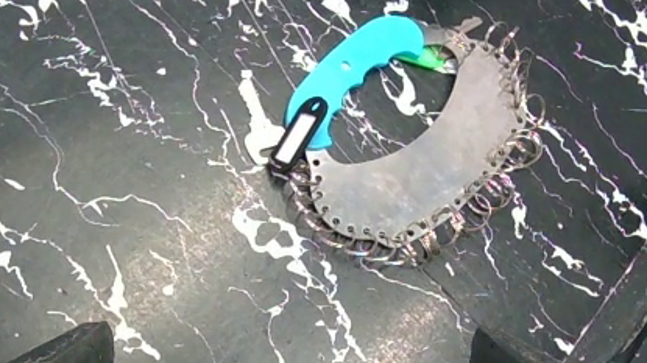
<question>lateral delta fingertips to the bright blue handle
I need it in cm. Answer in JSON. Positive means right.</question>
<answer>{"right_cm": 5.4}</answer>
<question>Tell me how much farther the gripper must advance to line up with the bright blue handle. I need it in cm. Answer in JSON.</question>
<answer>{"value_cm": 26.8}</answer>
